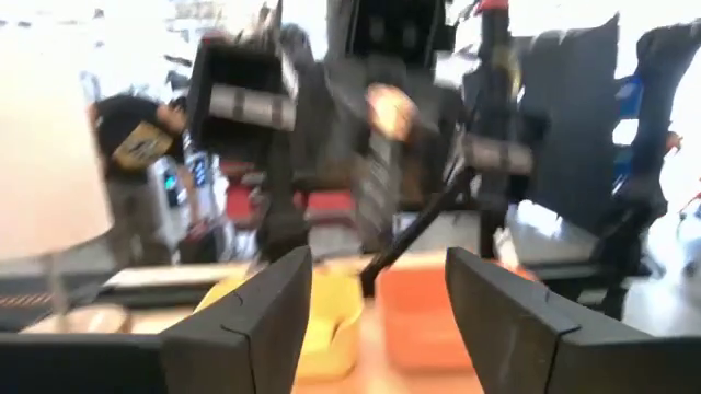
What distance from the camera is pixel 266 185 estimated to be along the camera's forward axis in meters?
0.562

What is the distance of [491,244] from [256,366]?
588mm

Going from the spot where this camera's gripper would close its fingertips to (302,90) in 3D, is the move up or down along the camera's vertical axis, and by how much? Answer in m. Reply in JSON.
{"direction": "up", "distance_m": 0.075}

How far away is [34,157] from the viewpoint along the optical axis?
0.392 meters

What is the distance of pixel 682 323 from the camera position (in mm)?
1804

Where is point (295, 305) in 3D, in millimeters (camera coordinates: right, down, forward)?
(-14, 25, 83)

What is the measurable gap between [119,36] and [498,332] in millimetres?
4321

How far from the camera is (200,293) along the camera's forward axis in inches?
24.59

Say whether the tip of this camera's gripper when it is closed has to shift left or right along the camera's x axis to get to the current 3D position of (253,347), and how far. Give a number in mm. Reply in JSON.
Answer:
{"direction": "left", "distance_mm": 27}

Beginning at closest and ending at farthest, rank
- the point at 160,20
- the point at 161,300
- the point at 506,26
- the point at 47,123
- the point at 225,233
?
the point at 47,123 → the point at 506,26 → the point at 161,300 → the point at 225,233 → the point at 160,20

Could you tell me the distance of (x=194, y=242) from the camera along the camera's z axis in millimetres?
2414

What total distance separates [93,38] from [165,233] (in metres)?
2.060

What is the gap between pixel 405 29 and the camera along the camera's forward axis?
19.9cm

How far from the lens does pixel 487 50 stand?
0.536 m

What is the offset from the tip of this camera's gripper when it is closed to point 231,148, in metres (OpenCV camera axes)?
(-0.081, -0.049, 0.096)

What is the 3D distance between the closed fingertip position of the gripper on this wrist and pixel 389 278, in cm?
42.6

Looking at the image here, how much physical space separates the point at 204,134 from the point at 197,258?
2.427 m

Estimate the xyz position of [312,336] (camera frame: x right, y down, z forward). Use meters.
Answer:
(-0.058, 0.193, 0.503)

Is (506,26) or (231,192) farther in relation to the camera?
(231,192)

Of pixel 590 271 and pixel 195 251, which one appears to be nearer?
pixel 590 271

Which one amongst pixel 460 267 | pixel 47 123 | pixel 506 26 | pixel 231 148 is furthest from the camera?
pixel 506 26

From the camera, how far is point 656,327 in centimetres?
178.8

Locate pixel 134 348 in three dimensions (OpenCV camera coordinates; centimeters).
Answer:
(-2.2, 1.5, 3.5)

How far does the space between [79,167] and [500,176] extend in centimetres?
48.0

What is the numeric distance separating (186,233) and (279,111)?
8.439 feet

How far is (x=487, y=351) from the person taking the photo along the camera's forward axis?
8.4 cm

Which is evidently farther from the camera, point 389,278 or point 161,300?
point 161,300
